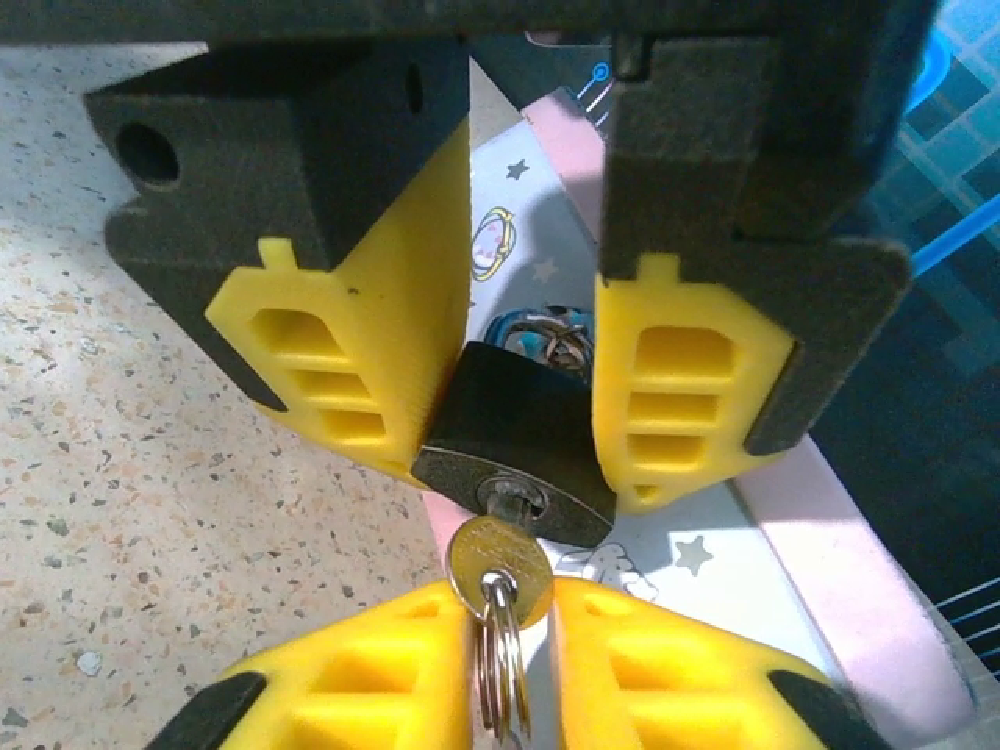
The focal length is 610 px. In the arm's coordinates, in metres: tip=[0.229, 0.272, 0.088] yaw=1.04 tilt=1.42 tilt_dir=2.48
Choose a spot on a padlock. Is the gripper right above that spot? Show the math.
Padlock: pixel (516, 430)
Where the gripper would land: (511, 608)
Offset right in the picture: about -0.013 m
Offset up in the picture: about 0.018 m
Picture right, in the arm's axes = (cos(yaw), sin(yaw)) = (cos(1.04), sin(1.04)) = (0.506, 0.862)
Picture up, in the arm's axes = (-sin(yaw), cos(yaw)) = (-0.862, 0.506)
Move = offset right * picture right + offset up * picture up = -0.013 * (0.506, 0.862) + 0.018 * (-0.862, 0.506) = (-0.022, -0.002) m
Target = tip + move = (0.229, 0.272) + (-0.022, -0.002) = (0.207, 0.270) m
Distance to move = sqrt((-0.022)^2 + (-0.002)^2) = 0.022 m
Lined up (within 0.02 m)? 0.022 >= 0.02, so no
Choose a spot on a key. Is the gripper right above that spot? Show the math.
Key: pixel (500, 571)
Where the gripper would land: (511, 608)
Offset right in the picture: about -0.008 m
Offset up in the picture: about -0.001 m
Picture right, in the arm's axes = (cos(yaw), sin(yaw)) = (cos(1.04), sin(1.04)) = (0.506, 0.862)
Picture up, in the arm's axes = (-sin(yaw), cos(yaw)) = (-0.862, 0.506)
Move = offset right * picture right + offset up * picture up = -0.008 * (0.506, 0.862) + (-0.001) * (-0.862, 0.506) = (-0.003, -0.007) m
Target = tip + move = (0.229, 0.272) + (-0.003, -0.007) = (0.226, 0.265) m
Distance to move = sqrt((-0.003)^2 + (-0.007)^2) = 0.008 m
Lined up (within 0.02 m)? 0.008 < 0.02, so yes
